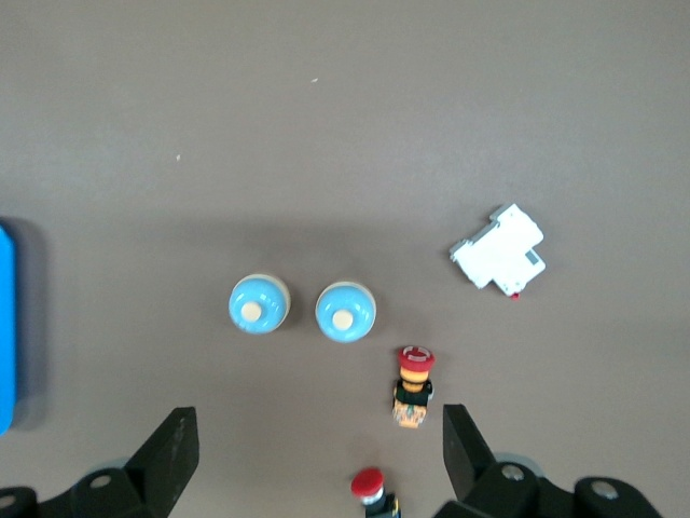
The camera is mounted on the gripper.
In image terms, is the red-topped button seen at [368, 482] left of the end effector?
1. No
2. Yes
1
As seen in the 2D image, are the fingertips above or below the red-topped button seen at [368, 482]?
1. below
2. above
2
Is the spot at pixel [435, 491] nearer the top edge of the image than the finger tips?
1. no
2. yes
1
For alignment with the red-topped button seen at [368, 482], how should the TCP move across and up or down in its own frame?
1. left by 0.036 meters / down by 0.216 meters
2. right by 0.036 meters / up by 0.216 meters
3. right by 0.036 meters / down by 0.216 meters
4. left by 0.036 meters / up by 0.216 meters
3
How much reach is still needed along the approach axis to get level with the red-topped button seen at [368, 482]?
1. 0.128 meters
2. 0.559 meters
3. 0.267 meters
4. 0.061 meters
3
